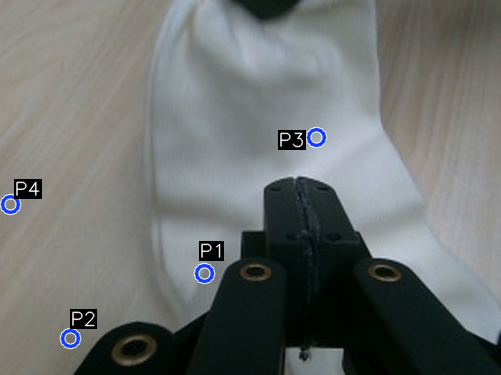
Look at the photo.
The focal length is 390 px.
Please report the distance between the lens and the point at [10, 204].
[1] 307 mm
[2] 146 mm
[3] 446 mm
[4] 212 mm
2
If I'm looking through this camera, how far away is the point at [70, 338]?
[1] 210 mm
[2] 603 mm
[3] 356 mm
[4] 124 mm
4
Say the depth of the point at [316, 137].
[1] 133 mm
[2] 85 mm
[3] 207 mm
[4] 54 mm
1
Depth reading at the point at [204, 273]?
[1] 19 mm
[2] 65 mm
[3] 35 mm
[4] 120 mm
4
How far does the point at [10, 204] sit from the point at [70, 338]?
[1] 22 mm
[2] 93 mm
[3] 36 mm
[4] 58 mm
4
